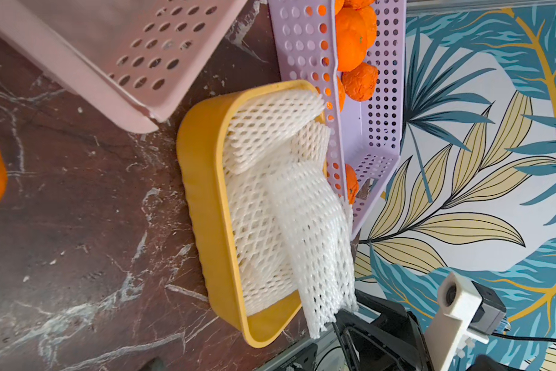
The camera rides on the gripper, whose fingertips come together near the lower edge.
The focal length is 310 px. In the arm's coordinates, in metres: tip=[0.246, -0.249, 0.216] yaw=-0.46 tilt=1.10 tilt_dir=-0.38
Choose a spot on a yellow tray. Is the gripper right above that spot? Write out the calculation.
Yellow tray: at (203, 207)
Going straight down, the gripper lands at: (13, 225)
Error right in the image ~ 0.103 m
Error up in the image ~ -0.023 m (measured parallel to the ground, though from here the point appears above the landing spot)
Image right, in the arm's axes = (cos(yaw), sin(yaw)) = (cos(-0.46), sin(-0.46)) = (0.896, -0.444)
Image up, in the arm's axes = (-sin(yaw), cos(yaw)) = (0.444, 0.896)
Move = error right * image right + error up * image up = 0.103 * (0.896, -0.444) + (-0.023) * (0.444, 0.896) = (0.082, -0.066) m
New position = tip + move = (0.246, -0.249) + (0.082, -0.066) = (0.328, -0.315) m
Length of the move = sqrt(0.082**2 + (-0.066)**2) = 0.105 m
Lined up (within 0.02 m)? 0.105 >= 0.02, so no
